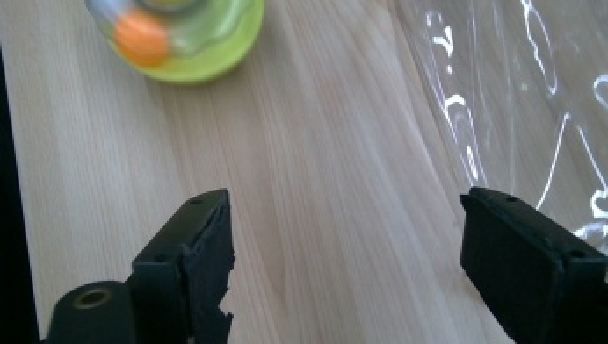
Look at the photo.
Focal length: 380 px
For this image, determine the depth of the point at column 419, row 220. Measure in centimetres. 22.6
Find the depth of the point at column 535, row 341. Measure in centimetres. 7.0
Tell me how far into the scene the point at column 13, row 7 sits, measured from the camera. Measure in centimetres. 24.4
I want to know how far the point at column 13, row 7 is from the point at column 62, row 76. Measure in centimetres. 5.8
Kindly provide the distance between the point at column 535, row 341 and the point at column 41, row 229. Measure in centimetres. 22.9
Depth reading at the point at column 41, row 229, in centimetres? 20.6
